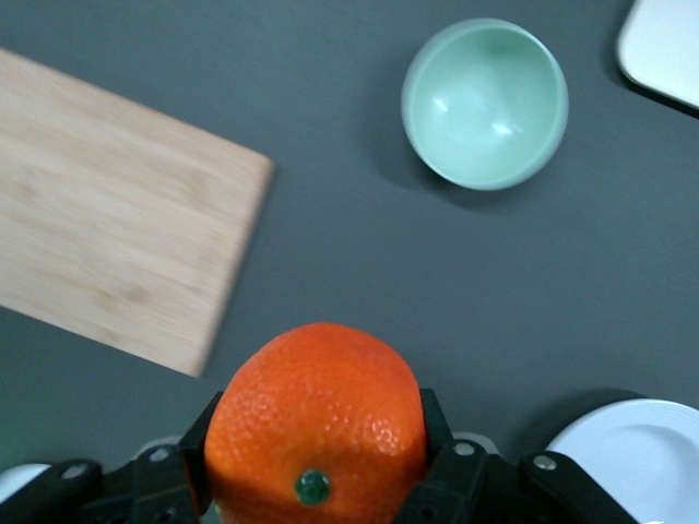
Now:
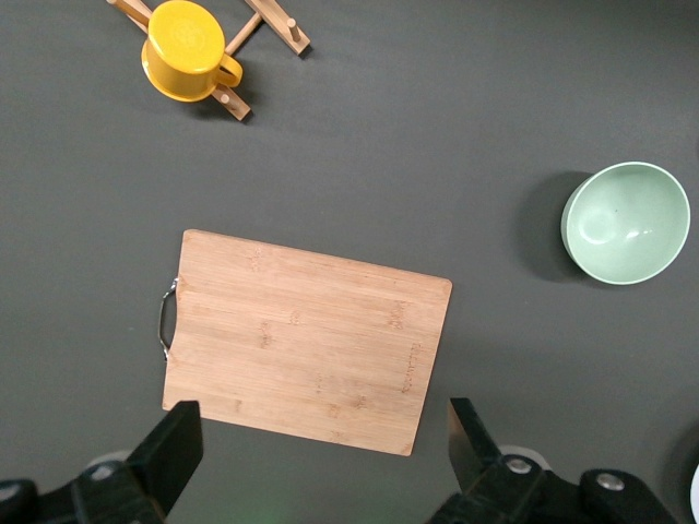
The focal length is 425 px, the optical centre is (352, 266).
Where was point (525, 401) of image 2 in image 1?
hidden
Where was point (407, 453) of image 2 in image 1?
[195, 374]
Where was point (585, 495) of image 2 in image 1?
on the gripper
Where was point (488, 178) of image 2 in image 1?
[337, 35]
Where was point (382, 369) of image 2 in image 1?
[170, 257]
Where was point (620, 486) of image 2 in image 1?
on the gripper
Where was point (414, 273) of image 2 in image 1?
[224, 138]
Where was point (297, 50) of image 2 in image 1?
out of view
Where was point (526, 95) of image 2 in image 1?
out of view
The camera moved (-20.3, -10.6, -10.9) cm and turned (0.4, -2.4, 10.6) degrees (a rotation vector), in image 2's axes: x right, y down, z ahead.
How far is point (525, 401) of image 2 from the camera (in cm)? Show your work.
Same point in image 1: hidden, so can't triangulate
Estimated depth ≈ 55.5 cm
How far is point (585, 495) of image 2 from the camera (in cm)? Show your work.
Same point in image 1: it moves with the camera, so can't triangulate
Estimated depth ≈ 9.6 cm
